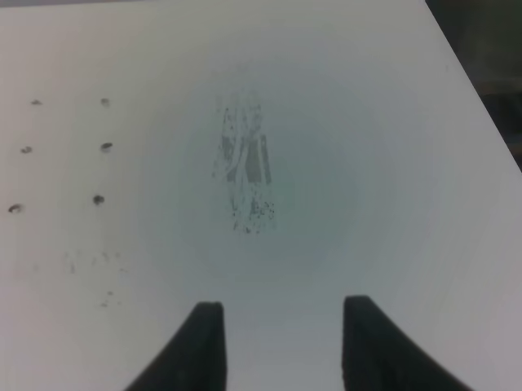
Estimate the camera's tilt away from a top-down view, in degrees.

39 deg.

